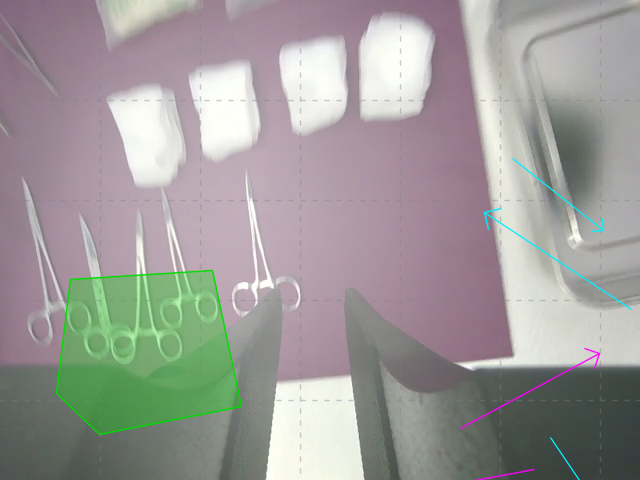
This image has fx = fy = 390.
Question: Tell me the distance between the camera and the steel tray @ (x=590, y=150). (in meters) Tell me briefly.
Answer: Looks like 0.295 m.

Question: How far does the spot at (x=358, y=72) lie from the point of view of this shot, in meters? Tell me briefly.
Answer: About 0.323 m.

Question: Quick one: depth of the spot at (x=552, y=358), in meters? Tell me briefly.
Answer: The spot at (x=552, y=358) sits about 0.306 m away.

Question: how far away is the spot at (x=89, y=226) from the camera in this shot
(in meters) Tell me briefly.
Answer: 0.377 m or so.

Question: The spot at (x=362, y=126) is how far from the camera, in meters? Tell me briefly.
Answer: It's roughly 0.326 m from the lens.

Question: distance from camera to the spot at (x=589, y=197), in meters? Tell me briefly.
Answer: Somewhere near 0.296 m.

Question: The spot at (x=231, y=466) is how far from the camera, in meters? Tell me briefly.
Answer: 0.067 m or so.

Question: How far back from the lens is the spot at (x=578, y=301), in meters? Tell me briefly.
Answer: Roughly 0.302 m from the viewpoint.

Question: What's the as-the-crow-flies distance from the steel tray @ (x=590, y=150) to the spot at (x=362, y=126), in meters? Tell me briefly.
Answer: Somewhere around 0.178 m.

